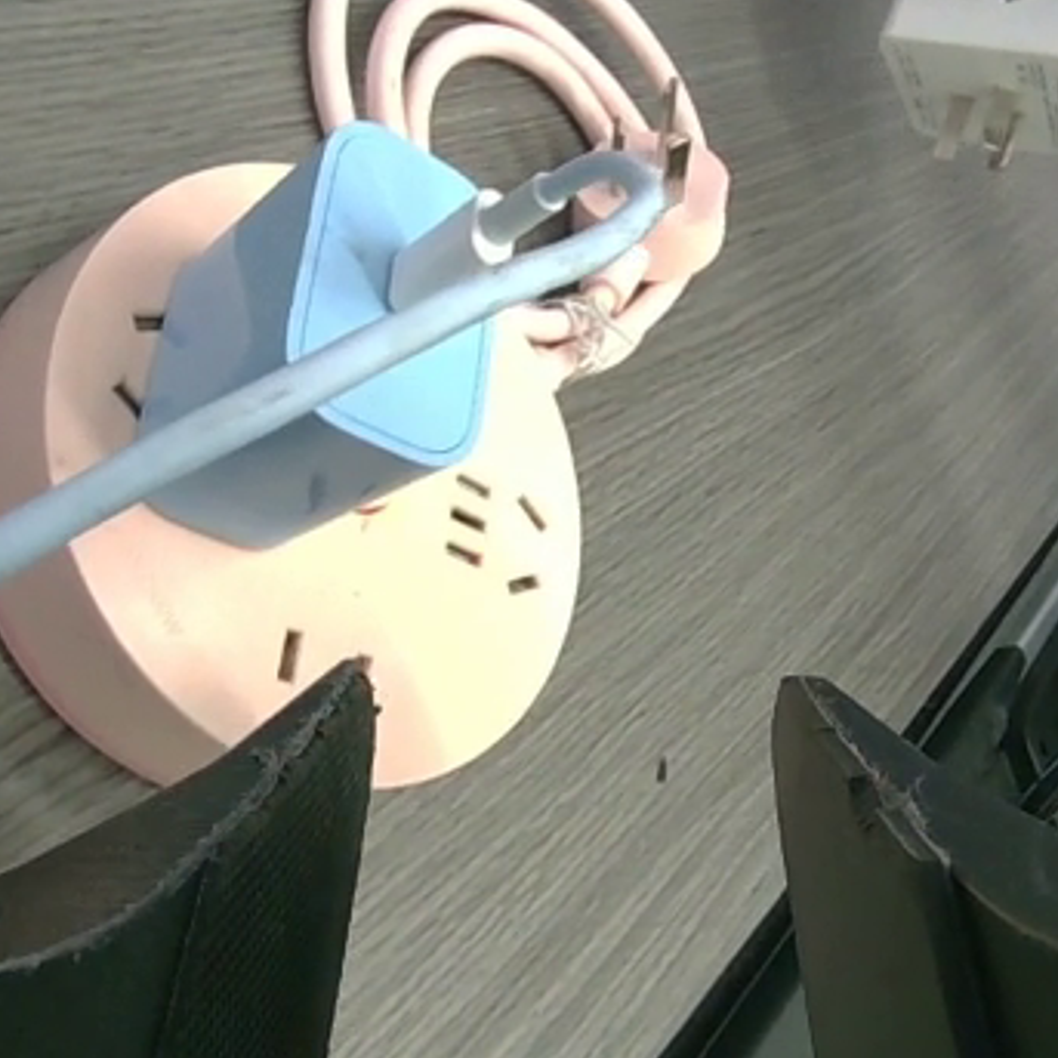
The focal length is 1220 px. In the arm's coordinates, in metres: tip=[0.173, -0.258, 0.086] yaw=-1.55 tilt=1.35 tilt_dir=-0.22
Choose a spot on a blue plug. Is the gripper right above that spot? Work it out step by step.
Blue plug: pixel (248, 313)
Where the gripper would land: (253, 780)
Gap right in the picture ≈ -0.043 m
Gap up in the picture ≈ 0.042 m
Picture right, in the arm's axes = (cos(yaw), sin(yaw)) = (cos(-1.55), sin(-1.55)) = (0.021, -1.000)
Picture up, in the arm's axes = (-sin(yaw), cos(yaw)) = (1.000, 0.021)
Move = gap right * picture right + gap up * picture up = -0.043 * (0.021, -1.000) + 0.042 * (1.000, 0.021) = (0.041, 0.044) m
New position = tip + move = (0.173, -0.258) + (0.041, 0.044) = (0.214, -0.214) m
Length of the move = sqrt(0.041^2 + 0.044^2) = 0.060 m
Lined up (within 0.02 m)? 0.060 >= 0.02, so no
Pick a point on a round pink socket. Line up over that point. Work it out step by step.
Round pink socket: pixel (285, 621)
Where the gripper would land: (253, 780)
Gap right in the picture ≈ -0.015 m (measured in the arm's xy plane; from this camera angle, the point appears right of the landing spot)
Gap up in the picture ≈ 0.017 m
Picture right, in the arm's axes = (cos(yaw), sin(yaw)) = (cos(-1.55), sin(-1.55)) = (0.021, -1.000)
Picture up, in the arm's axes = (-sin(yaw), cos(yaw)) = (1.000, 0.021)
Move = gap right * picture right + gap up * picture up = -0.015 * (0.021, -1.000) + 0.017 * (1.000, 0.021) = (0.017, 0.015) m
New position = tip + move = (0.173, -0.258) + (0.017, 0.015) = (0.190, -0.243) m
Length of the move = sqrt(0.017^2 + 0.015^2) = 0.023 m
Lined up already (within 0.02 m)? 0.023 >= 0.02, so no
